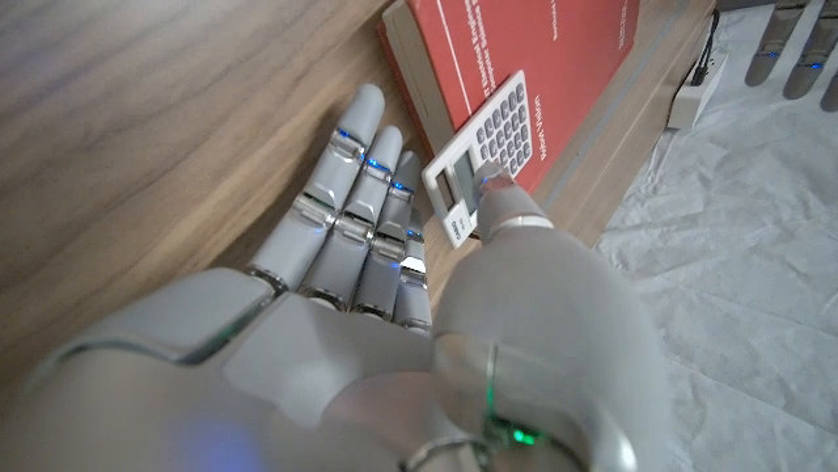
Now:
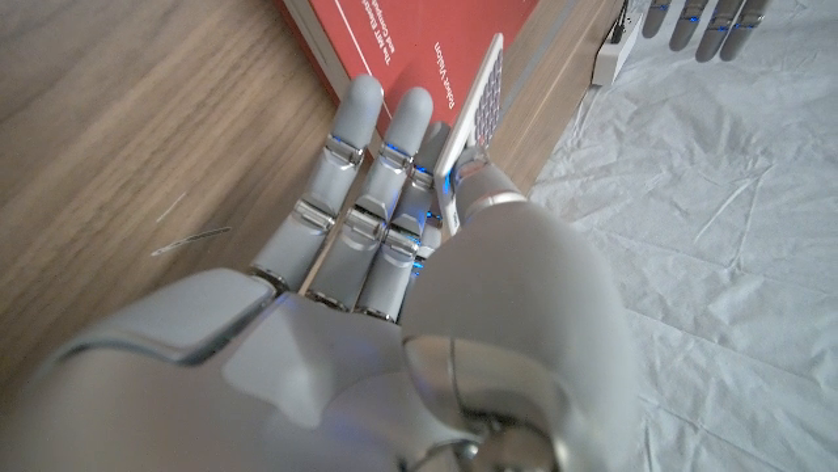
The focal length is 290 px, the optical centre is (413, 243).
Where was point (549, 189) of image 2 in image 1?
[621, 238]
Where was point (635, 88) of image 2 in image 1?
[722, 131]
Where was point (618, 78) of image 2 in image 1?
[700, 120]
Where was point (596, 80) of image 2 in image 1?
[672, 123]
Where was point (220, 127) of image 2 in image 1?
hidden
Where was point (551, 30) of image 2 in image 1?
[632, 76]
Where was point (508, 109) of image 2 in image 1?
[585, 155]
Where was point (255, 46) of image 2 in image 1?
hidden
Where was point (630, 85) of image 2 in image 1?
[716, 128]
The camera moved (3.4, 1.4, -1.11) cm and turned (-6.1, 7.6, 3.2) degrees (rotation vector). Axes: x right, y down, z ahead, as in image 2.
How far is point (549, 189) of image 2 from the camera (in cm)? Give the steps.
Same point in image 1: (621, 238)
Lens distortion: small
With the camera's turn undone = (621, 238) rotated by (6.1, -7.6, -3.2) degrees = (568, 199)
Disparity in x = 568 - 549 = 19 px
Pixels from centre = 568 - 413 = 155 px
Depth = (focal length * move right - pixels from centre * move ahead) / disparity = (290 * 3.4 - 155 * (-1.11)) / 19 = (986 - (-172.05)) / 19 = 1158.05 / 19 = 60.9 cm
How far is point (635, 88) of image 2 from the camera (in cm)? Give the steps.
Same point in image 1: (722, 131)
Lens distortion: small, but non-square pixels can throw off triangulation
Estimated depth ~ 64.7 cm
